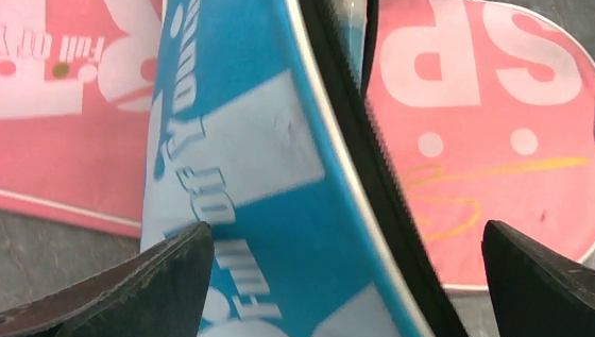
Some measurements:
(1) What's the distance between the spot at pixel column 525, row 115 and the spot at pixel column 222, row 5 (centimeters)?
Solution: approx. 27.1 centimeters
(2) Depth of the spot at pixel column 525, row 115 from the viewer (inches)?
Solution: approx. 12.9 inches
